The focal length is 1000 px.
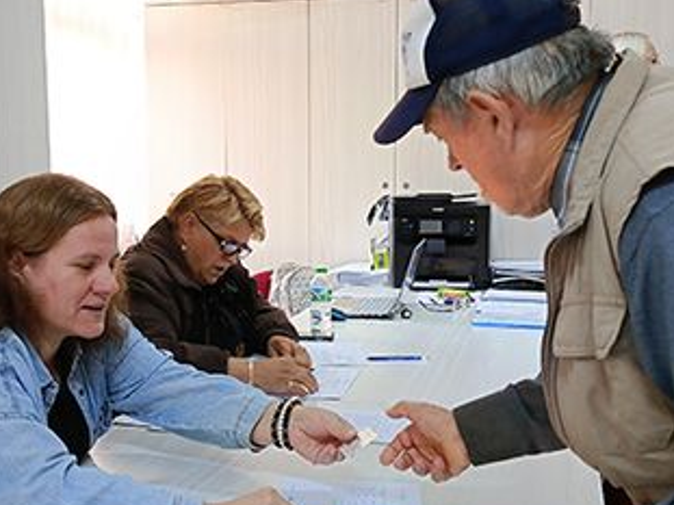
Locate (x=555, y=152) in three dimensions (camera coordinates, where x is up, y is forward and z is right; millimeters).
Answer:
(99, 1000, 217)

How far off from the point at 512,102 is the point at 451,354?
170 cm

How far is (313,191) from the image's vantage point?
479 centimetres

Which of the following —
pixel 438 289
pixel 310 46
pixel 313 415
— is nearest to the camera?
pixel 313 415

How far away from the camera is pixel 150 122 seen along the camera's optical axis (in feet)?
16.1

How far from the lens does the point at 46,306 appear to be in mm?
1612

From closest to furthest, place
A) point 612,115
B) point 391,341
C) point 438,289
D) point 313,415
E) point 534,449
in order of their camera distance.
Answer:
point 612,115 → point 534,449 → point 313,415 → point 391,341 → point 438,289

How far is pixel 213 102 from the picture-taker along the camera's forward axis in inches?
190

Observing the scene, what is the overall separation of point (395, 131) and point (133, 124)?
4.13 meters

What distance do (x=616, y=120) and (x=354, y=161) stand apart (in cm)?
382

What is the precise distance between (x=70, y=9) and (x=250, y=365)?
267 cm

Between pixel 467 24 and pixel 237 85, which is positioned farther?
pixel 237 85

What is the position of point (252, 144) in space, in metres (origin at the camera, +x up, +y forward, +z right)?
(0.52, 4.82, -0.41)

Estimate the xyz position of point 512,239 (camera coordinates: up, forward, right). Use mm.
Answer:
(59, 4519, 788)

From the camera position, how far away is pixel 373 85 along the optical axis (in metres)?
4.65

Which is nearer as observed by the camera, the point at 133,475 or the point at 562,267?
the point at 562,267

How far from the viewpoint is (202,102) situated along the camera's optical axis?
4.84 meters

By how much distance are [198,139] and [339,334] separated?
7.21ft

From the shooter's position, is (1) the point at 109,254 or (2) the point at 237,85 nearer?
(1) the point at 109,254

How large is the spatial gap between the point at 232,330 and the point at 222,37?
2.32m

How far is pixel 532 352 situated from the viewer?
264 cm

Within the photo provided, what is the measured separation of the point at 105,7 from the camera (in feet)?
15.5

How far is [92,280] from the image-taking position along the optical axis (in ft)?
5.35
